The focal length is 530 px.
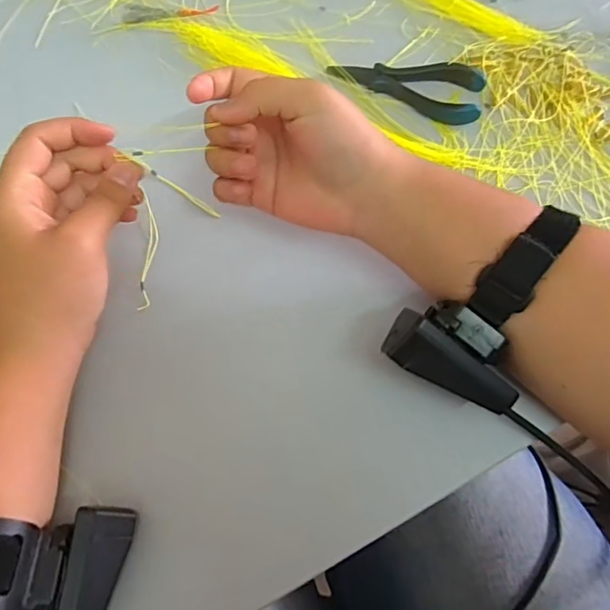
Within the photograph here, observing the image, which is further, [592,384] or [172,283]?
[172,283]

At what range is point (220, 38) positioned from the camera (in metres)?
0.422

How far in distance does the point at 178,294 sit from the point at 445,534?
0.300 m

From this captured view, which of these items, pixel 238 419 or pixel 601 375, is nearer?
pixel 601 375

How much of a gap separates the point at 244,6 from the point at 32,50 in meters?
0.190

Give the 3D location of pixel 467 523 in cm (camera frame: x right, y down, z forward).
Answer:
(13.2, 17.5, 46.6)

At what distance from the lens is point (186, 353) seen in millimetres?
359

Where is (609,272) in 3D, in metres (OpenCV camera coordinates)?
(0.150, -0.018, 0.268)

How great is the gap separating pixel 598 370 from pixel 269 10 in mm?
384

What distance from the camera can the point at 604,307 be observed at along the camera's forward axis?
263mm

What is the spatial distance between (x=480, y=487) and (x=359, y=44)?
38.9cm

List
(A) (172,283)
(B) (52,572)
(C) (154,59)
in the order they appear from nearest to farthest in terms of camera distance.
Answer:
(B) (52,572), (A) (172,283), (C) (154,59)

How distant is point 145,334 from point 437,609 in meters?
0.317

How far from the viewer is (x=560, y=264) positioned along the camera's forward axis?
0.271m

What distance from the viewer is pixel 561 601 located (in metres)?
0.437

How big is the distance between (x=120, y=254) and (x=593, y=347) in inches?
11.20

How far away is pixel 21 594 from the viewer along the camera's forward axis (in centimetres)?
25.2

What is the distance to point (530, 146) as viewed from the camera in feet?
1.283

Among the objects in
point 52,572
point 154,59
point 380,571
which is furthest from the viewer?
point 380,571

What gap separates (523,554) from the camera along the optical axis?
1.477ft

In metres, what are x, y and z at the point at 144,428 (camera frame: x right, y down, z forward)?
(-0.101, 0.075, 0.341)

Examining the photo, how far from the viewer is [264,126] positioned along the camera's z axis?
30.9 cm
